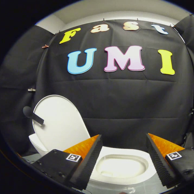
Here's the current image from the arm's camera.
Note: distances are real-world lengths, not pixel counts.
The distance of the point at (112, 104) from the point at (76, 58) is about 65.6 centimeters.
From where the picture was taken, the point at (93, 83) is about 78.9 centimeters away.
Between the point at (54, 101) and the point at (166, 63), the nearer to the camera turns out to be the point at (54, 101).
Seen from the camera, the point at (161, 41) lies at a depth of 57.3 centimeters.
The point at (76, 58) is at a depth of 84.7 centimeters.
